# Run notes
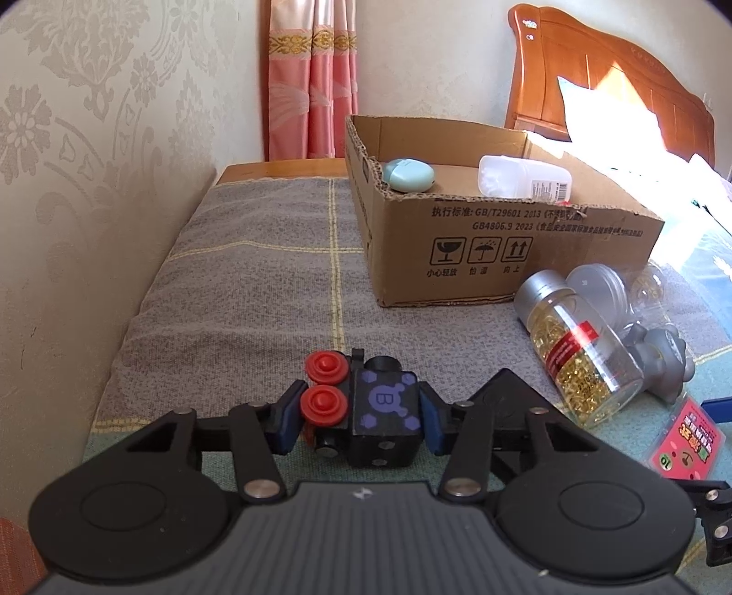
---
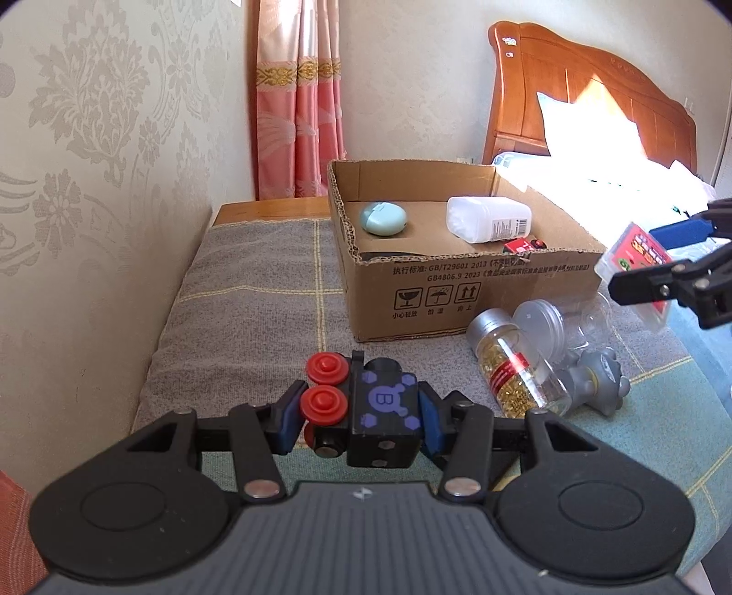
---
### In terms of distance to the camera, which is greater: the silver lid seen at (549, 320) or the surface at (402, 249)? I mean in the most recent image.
surface at (402, 249)

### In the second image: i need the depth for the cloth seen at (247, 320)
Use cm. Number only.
27.2

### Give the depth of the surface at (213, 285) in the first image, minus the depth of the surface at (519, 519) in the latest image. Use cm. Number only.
16.8

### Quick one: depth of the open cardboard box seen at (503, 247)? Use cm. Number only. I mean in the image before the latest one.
19.3

